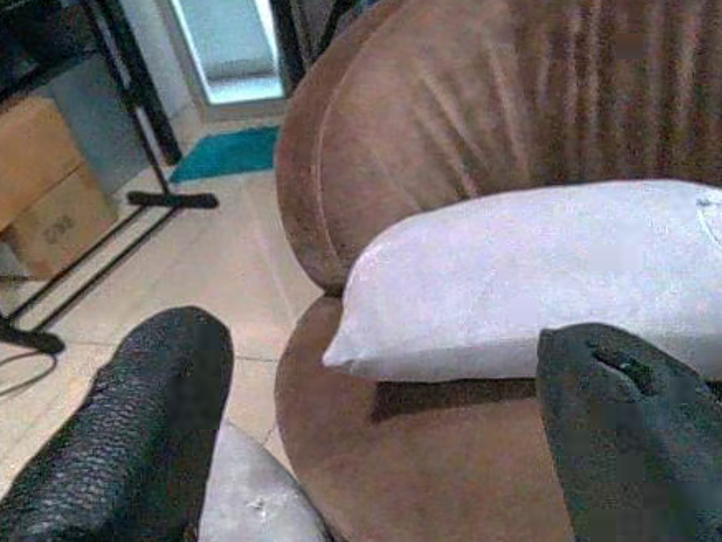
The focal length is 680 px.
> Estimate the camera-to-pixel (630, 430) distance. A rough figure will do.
75 mm.
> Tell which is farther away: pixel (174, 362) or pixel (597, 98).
Pixel (597, 98).
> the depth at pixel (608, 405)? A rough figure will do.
79 mm.
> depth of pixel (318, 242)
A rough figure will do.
818 mm.
